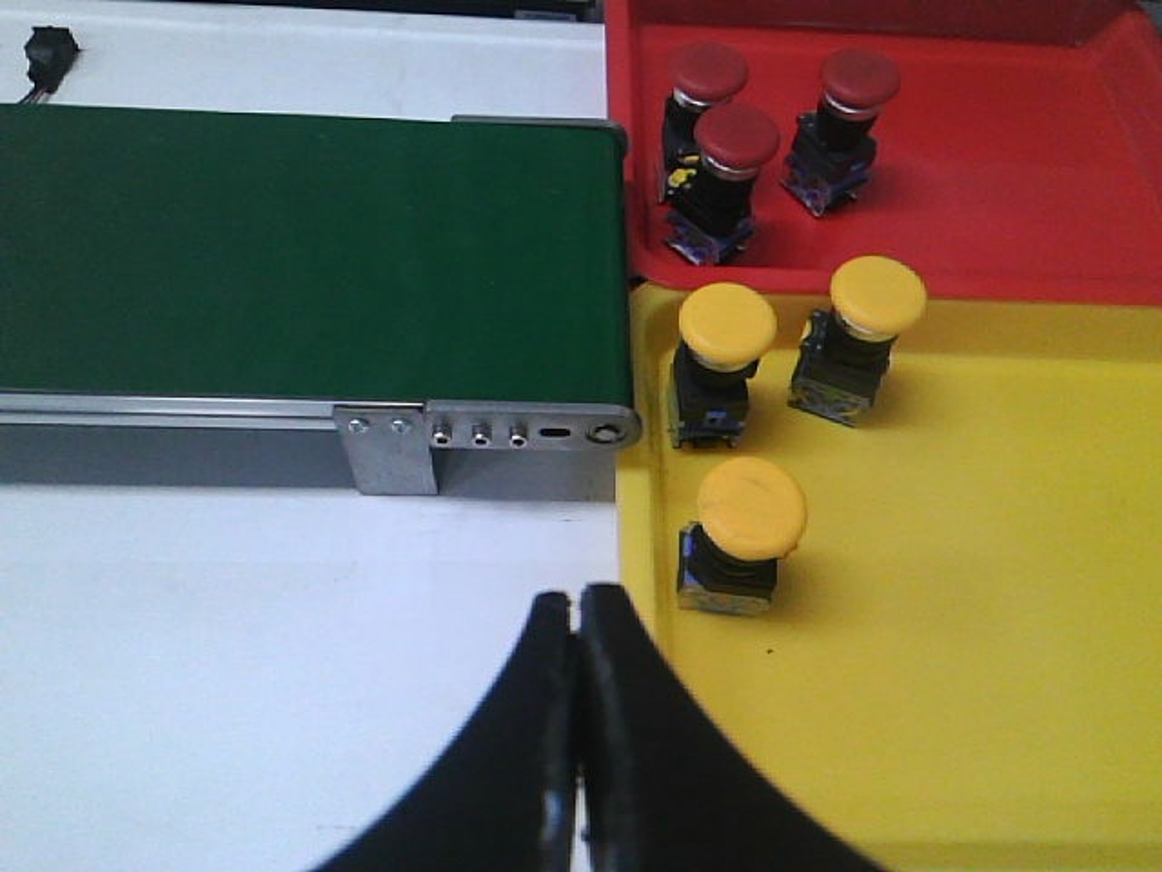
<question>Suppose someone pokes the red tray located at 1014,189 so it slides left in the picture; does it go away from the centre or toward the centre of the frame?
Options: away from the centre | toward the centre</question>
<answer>toward the centre</answer>
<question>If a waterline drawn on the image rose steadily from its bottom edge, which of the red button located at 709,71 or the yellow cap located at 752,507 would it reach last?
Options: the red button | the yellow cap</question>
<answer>the red button</answer>
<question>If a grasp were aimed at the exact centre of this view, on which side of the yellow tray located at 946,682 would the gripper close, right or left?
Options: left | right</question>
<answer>left</answer>
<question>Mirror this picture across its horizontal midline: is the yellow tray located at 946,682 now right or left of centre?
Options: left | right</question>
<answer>right</answer>
